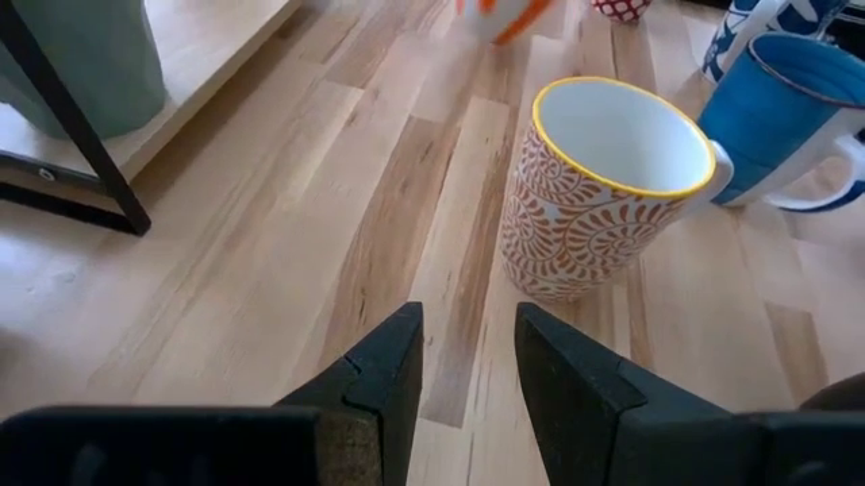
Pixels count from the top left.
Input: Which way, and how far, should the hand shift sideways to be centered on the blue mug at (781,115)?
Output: Around 20.5 cm to the right.
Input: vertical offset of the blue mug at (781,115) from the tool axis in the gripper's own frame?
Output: The gripper should go 4.1 cm up.
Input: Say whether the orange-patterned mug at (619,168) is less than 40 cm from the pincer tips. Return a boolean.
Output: True
